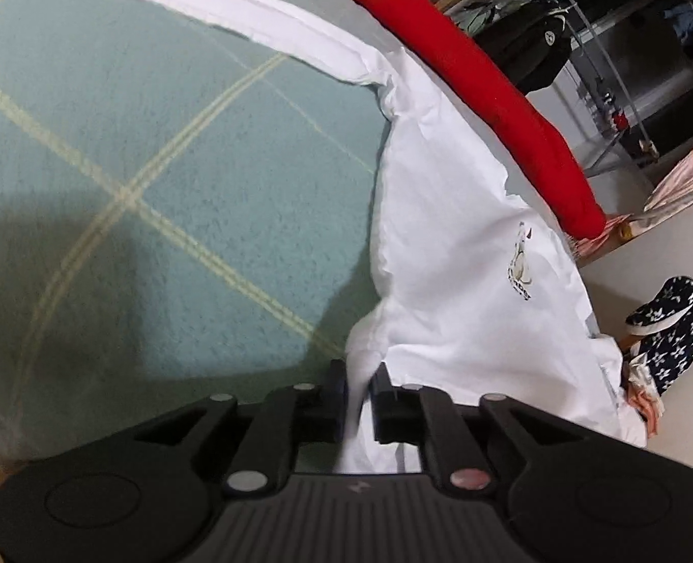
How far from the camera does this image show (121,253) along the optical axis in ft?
0.350

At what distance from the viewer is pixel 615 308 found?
1.528 m

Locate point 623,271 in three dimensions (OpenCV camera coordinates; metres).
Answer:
(1.439, -0.051, 1.598)

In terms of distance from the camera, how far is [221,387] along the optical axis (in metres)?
0.114

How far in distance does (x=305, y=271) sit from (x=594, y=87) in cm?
269.7

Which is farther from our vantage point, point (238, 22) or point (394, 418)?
point (238, 22)

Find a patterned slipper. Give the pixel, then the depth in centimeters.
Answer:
(673,314), 98.9 centimeters

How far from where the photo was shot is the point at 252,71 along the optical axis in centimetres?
20.7

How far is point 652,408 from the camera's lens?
3.125ft

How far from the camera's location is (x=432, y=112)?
37.2cm

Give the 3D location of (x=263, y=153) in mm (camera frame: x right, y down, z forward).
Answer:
(-41, -63, 178)

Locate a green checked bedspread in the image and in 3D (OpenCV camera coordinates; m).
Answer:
(170,151), at (-0.072, -0.052, 0.136)

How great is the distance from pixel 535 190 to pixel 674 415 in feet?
3.816

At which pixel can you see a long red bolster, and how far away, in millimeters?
(465, 64), 685 millimeters

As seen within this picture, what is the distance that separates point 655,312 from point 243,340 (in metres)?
1.449

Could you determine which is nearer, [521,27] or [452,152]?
[452,152]

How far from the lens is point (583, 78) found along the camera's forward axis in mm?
1875

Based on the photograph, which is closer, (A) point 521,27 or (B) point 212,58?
(B) point 212,58

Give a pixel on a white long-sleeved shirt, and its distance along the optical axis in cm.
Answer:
(455,253), 28.3 cm

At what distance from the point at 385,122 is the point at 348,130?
0.073m

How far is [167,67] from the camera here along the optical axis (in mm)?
155
